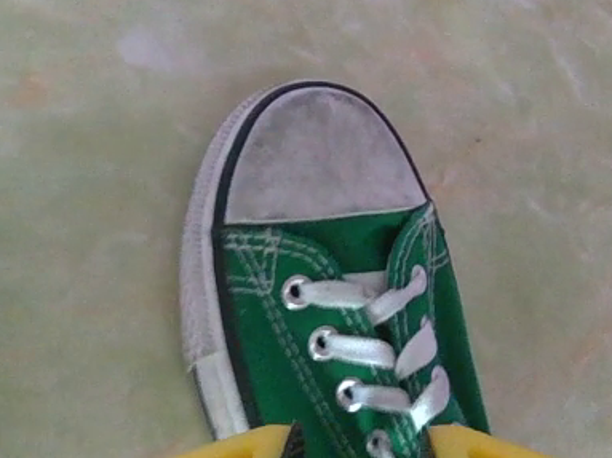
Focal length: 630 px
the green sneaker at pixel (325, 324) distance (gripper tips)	89 millimetres
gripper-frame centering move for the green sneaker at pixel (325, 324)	left 11 millimetres and down 44 millimetres
